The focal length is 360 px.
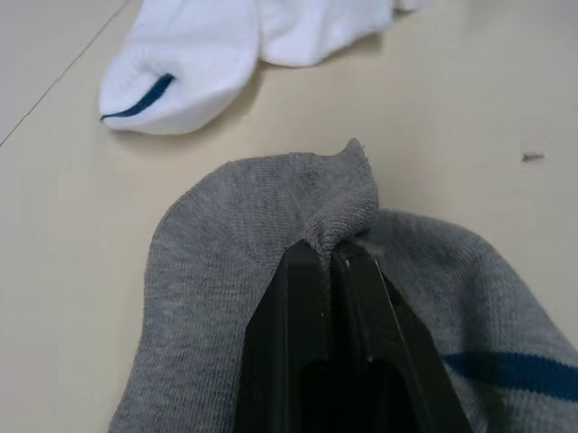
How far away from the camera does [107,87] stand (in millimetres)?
167

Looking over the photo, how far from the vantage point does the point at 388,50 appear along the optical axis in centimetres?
16.0

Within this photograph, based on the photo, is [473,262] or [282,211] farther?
[282,211]

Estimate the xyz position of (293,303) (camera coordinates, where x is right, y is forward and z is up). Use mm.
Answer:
(1, 65, -16)

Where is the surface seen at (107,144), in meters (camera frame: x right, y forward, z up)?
(-0.083, 0.163, 0.032)

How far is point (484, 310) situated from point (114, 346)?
0.096 metres

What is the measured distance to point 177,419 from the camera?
7.5cm

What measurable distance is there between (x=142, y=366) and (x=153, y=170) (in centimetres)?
8.5

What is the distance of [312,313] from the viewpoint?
63mm

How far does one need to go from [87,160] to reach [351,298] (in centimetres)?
14.4

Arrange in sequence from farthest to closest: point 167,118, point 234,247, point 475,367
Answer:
point 167,118, point 234,247, point 475,367

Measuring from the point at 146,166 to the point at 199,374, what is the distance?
98mm

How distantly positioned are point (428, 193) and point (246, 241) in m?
0.061

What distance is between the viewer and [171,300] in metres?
0.094

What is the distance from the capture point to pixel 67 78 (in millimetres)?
205

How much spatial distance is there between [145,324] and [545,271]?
108mm

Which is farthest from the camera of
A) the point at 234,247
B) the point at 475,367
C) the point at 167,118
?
the point at 167,118

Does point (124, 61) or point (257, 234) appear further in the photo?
point (124, 61)

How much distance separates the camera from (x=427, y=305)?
89 mm

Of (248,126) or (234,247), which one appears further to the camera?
(248,126)

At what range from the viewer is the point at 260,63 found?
171 mm

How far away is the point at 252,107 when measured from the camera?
0.157 meters

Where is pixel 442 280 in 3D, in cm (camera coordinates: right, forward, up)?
(3.8, 8.8, -1.6)
